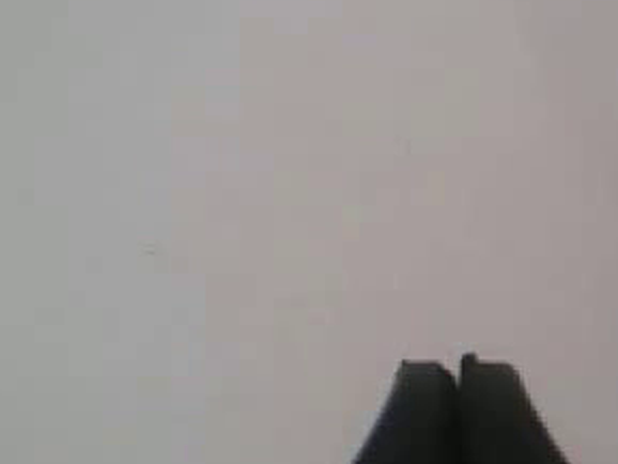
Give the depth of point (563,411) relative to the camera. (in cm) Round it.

~27 centimeters.

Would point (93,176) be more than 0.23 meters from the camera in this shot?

Yep.

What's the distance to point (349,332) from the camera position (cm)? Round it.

~30 centimeters.

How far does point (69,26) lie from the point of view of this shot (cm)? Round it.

~44 centimeters.

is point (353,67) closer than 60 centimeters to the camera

Yep.

